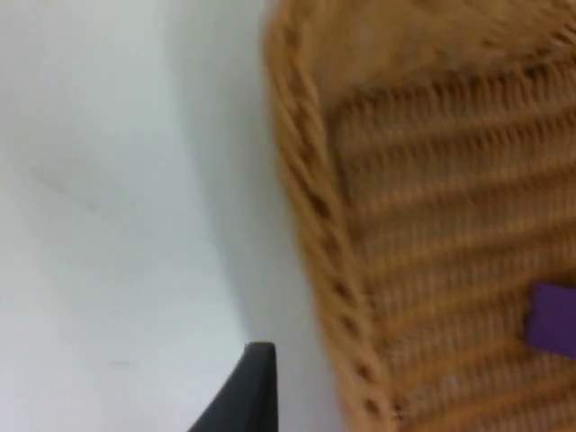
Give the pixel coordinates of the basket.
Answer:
(310,225)

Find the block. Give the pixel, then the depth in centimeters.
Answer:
(551, 319), 25.1 centimeters

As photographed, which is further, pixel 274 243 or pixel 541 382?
pixel 541 382

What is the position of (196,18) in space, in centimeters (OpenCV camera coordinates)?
(-3.7, -8.0, 21.5)

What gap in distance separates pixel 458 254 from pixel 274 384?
15.4cm

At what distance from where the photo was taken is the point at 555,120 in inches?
10.06

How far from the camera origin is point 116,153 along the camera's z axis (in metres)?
0.210

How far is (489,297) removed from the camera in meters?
0.251

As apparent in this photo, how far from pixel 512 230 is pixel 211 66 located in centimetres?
15.1

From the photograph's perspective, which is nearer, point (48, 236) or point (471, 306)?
point (48, 236)

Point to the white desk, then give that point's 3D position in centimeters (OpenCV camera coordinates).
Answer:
(108, 225), at (-7.0, 0.0, 21.1)

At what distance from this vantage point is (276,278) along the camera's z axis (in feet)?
0.754

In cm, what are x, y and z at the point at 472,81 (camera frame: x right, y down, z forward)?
(7.8, -6.3, 24.1)

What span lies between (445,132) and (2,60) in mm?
176

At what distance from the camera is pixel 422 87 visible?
235 mm

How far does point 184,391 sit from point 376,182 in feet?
0.382

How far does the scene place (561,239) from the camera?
0.853ft

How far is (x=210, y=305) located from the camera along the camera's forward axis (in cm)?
22.3

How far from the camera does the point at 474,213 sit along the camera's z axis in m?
0.247
